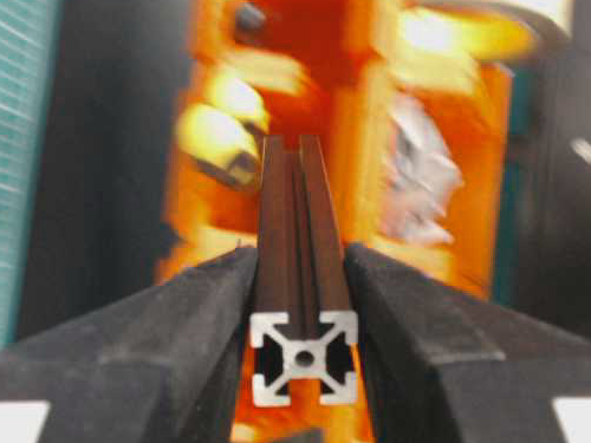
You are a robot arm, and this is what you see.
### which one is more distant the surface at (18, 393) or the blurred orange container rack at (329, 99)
blurred orange container rack at (329, 99)

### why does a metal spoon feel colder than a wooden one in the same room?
metal conducts heat away from your hand faster than wood does.

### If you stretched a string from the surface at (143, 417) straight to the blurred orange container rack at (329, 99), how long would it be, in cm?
42

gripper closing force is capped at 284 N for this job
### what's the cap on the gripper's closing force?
the closing force is capped at 284 N.

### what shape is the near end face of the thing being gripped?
it's a square with slots cut into its sides, so it looks like an x with a round hole in the middle.

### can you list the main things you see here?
a slotted metal bar, dark gripper jaws, blurred orange bins with bits inside

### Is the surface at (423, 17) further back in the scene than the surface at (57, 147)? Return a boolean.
false

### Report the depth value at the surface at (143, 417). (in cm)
8

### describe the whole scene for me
a slotted bar is held upright between two dark gripper jaws in the middle of the view. behind it, out of focus, are orange compartments with yellow and pale items in them. there's a dark surface around them and a pale teal strip on the left.

